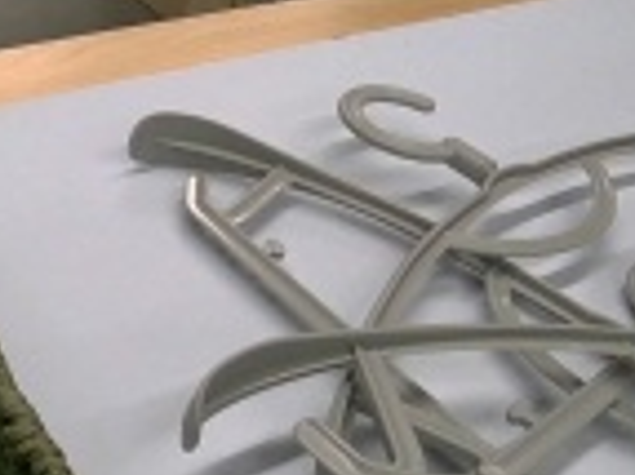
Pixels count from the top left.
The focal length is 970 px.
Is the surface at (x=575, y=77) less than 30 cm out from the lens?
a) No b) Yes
a) No

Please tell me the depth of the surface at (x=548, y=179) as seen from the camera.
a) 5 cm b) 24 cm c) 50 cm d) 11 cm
c) 50 cm

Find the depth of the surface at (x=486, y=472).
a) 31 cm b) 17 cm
a) 31 cm

